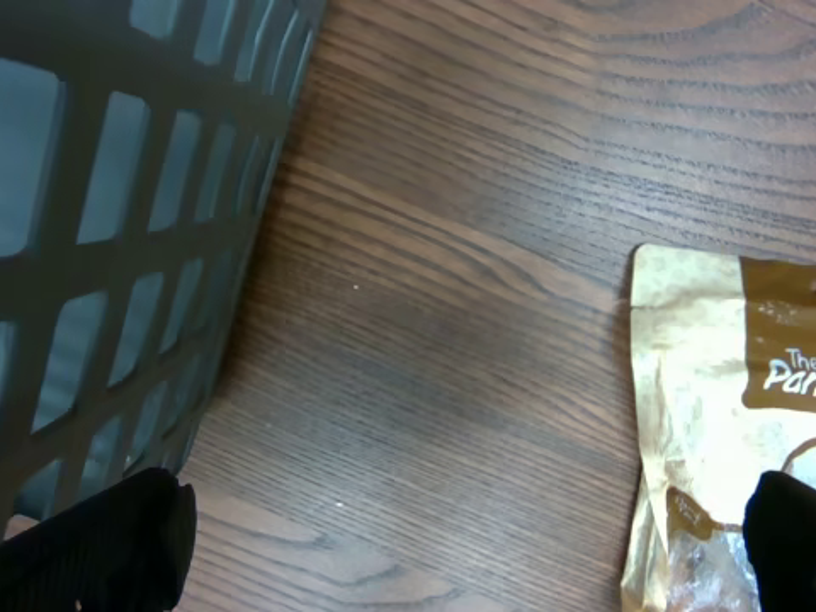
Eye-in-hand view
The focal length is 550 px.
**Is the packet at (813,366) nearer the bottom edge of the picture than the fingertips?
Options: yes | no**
no

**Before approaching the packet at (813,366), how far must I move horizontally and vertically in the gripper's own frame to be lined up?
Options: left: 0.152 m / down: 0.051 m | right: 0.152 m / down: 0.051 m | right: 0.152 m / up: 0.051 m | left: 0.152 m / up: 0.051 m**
right: 0.152 m / down: 0.051 m

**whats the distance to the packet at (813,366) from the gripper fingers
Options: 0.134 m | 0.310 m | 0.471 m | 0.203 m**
0.203 m

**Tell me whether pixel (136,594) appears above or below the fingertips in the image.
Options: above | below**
below

